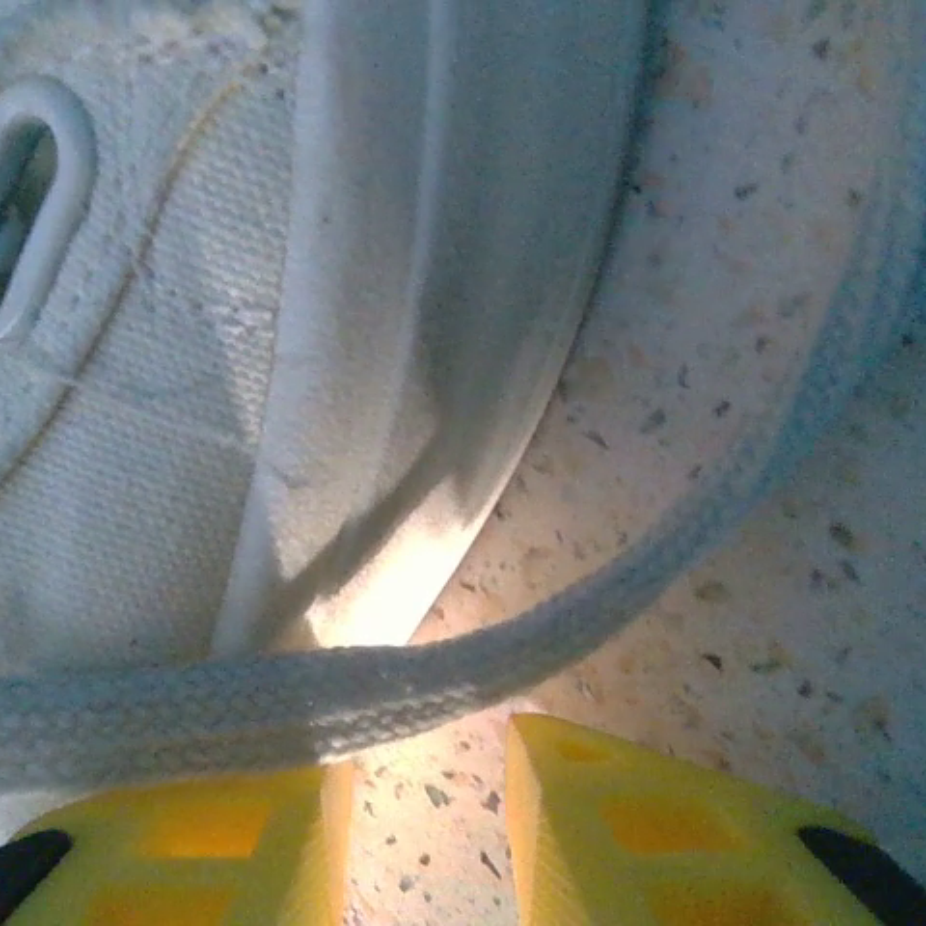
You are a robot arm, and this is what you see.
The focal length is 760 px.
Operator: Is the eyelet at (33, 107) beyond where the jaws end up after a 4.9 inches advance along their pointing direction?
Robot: no
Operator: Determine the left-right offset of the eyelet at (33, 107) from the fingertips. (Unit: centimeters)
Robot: left by 5.9
